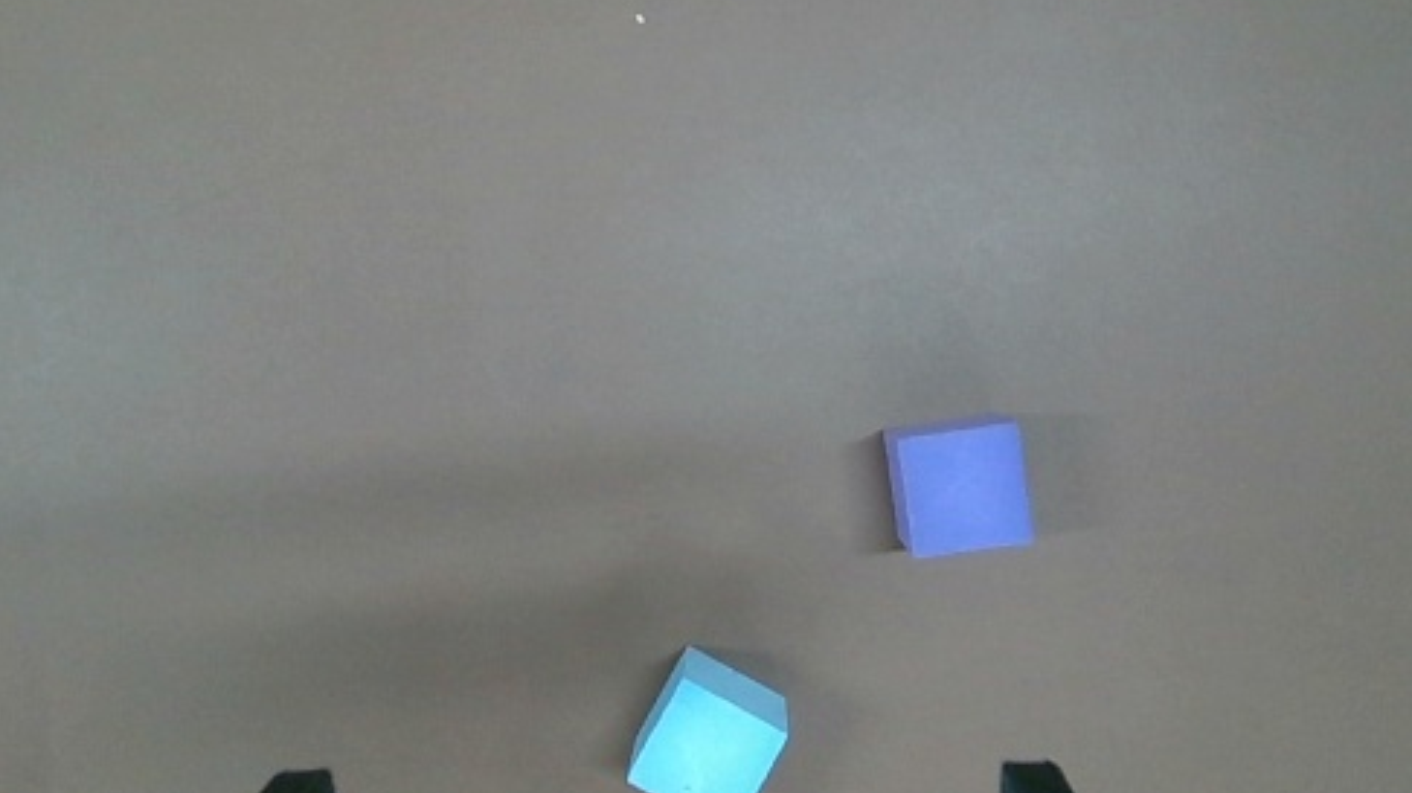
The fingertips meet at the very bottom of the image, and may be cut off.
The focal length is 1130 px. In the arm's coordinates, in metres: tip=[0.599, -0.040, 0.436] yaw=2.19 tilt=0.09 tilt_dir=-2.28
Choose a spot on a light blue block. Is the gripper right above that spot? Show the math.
Light blue block: at (716, 733)
Going straight down, the gripper lands at: (735, 463)
Gap right in the picture ≈ -0.010 m
Gap up in the picture ≈ -0.128 m
Picture right, in the arm's axes = (cos(yaw), sin(yaw)) = (cos(2.19), sin(2.19)) = (-0.580, 0.814)
Picture up, in the arm's axes = (-sin(yaw), cos(yaw)) = (-0.814, -0.580)
Move = gap right × picture right + gap up × picture up = -0.010 × (-0.580, 0.814) + (-0.128) × (-0.814, -0.580) = (0.110, 0.066) m
Target = tip + move = (0.599, -0.040) + (0.110, 0.066) = (0.709, 0.026) m
Distance to move = √(0.110² + 0.066²) = 0.128 m
Lined up (within 0.02 m)? 0.128 ≥ 0.02, so no
